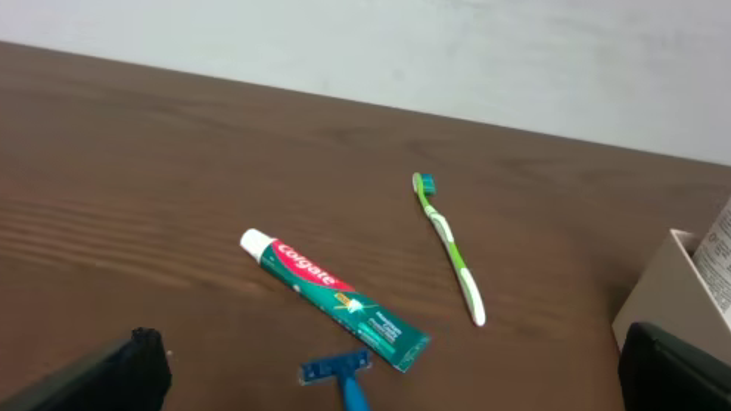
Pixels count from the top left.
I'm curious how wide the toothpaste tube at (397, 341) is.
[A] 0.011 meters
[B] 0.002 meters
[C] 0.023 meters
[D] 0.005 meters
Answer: C
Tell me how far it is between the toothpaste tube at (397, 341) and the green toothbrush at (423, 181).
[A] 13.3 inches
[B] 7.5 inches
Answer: B
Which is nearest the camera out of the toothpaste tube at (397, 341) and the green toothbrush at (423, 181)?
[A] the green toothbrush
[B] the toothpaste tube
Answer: B
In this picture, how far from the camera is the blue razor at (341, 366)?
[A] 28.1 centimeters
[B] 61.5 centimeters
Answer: A
